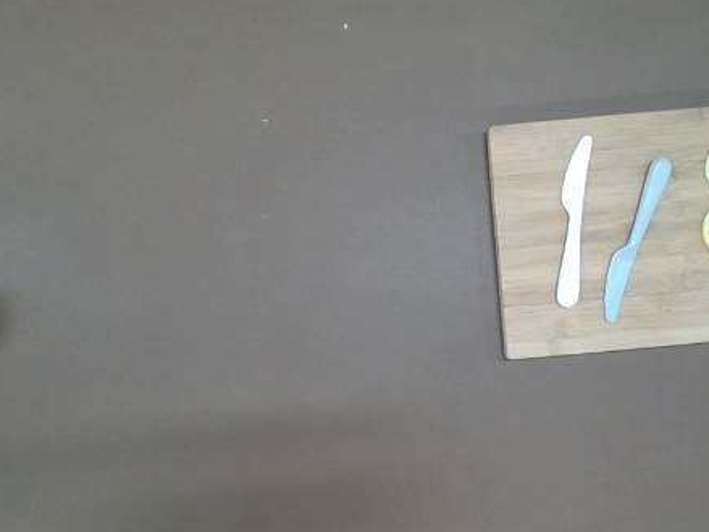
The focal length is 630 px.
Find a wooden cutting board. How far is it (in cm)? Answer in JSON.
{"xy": [687, 296], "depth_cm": 65.1}
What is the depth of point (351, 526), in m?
0.68
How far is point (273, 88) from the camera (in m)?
0.65
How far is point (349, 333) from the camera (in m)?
0.66
